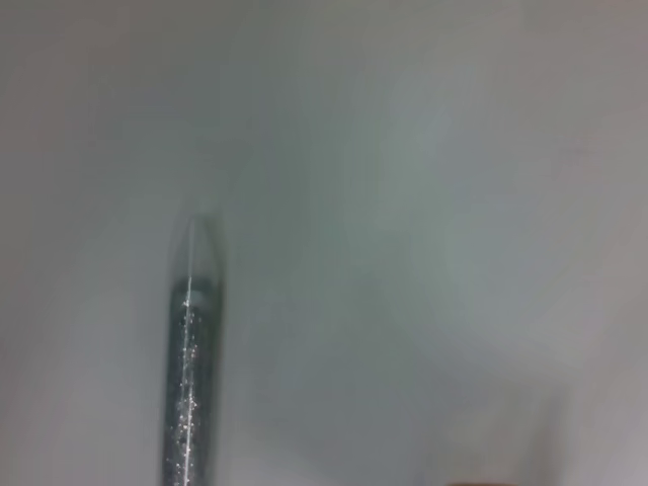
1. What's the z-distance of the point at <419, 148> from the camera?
7.2 inches
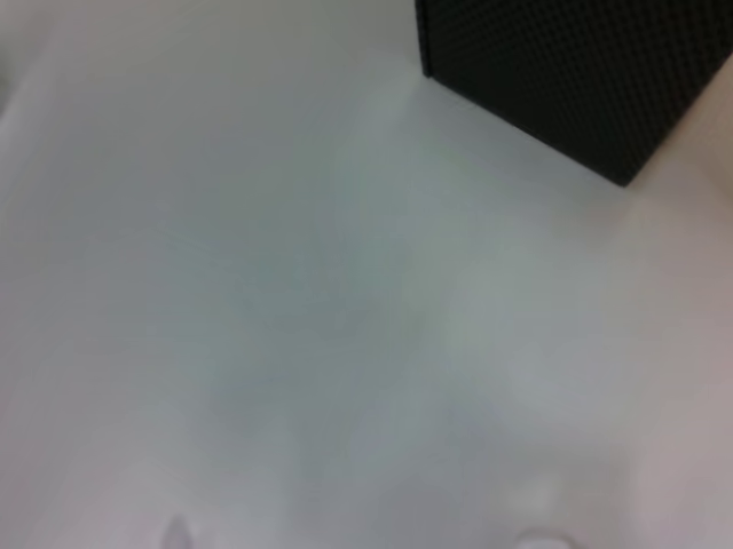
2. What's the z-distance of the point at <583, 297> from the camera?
7.8 inches
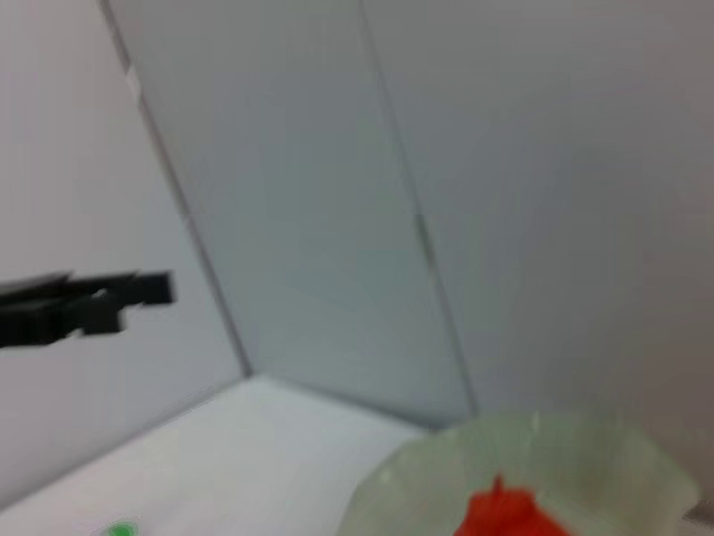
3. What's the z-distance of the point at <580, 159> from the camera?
16.1 inches
